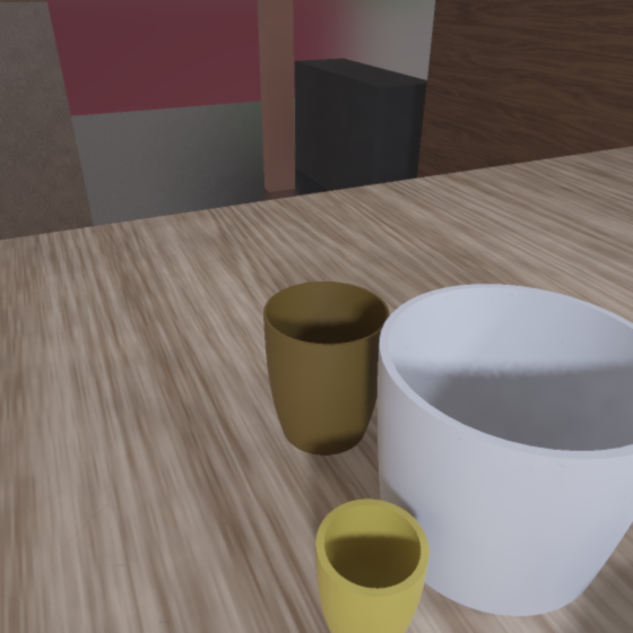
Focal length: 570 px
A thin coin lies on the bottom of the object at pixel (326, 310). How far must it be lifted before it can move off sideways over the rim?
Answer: 0.092 m.
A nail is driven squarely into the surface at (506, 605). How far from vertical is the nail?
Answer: 83 degrees.
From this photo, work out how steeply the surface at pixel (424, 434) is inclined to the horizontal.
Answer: 89 degrees.
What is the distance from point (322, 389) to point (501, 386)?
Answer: 0.119 m.
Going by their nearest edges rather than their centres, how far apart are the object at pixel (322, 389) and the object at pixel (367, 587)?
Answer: 0.082 m.
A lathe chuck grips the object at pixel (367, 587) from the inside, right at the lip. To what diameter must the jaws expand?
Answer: 0.043 m.
